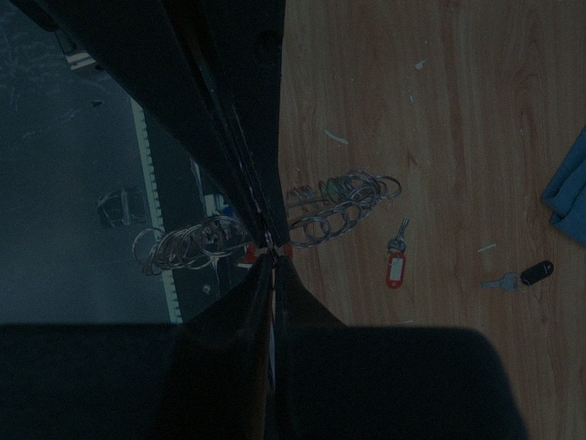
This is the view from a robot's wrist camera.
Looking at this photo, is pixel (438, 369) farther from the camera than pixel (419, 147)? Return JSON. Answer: {"value": false}
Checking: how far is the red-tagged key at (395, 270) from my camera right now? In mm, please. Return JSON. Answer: {"value_mm": 467}
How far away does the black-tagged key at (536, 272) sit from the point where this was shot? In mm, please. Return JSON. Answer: {"value_mm": 475}
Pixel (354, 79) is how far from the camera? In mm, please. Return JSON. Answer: {"value_mm": 439}
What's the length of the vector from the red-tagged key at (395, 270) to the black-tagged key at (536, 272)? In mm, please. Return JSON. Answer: {"value_mm": 194}
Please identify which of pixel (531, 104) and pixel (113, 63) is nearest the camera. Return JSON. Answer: {"value": "pixel (113, 63)"}
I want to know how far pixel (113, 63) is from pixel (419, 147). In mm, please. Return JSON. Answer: {"value_mm": 431}
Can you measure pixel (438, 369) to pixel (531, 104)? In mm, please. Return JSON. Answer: {"value_mm": 540}
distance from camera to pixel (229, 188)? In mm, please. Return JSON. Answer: {"value_mm": 115}
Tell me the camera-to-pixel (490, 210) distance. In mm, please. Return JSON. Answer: {"value_mm": 466}
